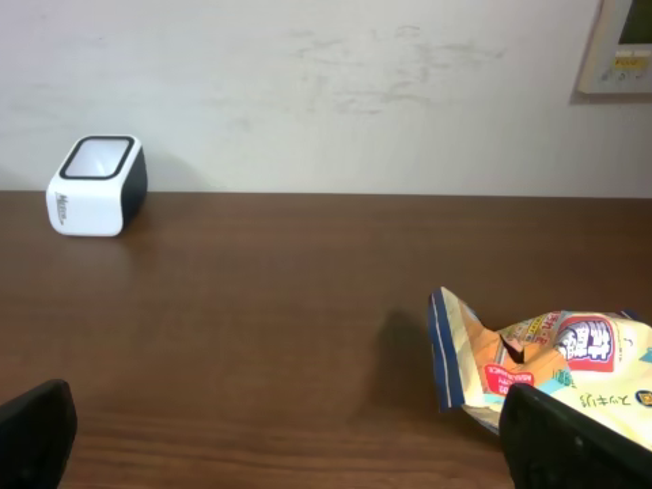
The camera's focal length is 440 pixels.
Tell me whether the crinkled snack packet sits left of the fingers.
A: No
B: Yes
A: No
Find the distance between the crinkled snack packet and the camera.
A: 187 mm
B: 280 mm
B: 280 mm
